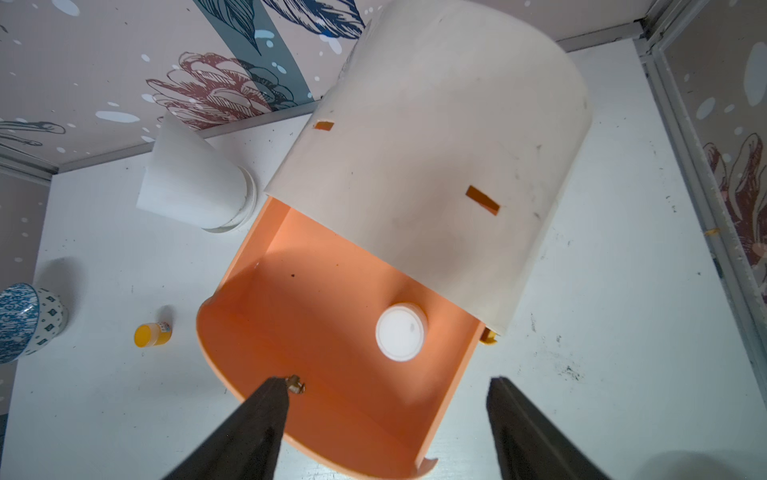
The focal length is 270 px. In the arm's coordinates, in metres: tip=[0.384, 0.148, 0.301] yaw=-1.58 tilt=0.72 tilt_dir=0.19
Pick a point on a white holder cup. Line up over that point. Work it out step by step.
White holder cup: at (198, 189)
Going straight down, the gripper lands at: (408, 354)
Gap right in the image: about -0.283 m
Gap up in the image: about 0.166 m
Image right, in the arm's axes = (cos(yaw), sin(yaw)) = (cos(-1.58), sin(-1.58)) = (-0.009, -1.000)
Image up, in the arm's axes = (-sin(yaw), cos(yaw)) = (1.000, -0.009)
Move = gap right * image right + gap up * image up = -0.283 * (-0.009, -1.000) + 0.166 * (1.000, -0.009) = (0.169, 0.282) m
New position = tip + move = (0.384, 0.148) + (0.169, 0.282) = (0.553, 0.430) m
Distance to move = sqrt(0.169^2 + 0.282^2) = 0.329 m
Lined up already (within 0.02 m)? 0.329 >= 0.02, so no
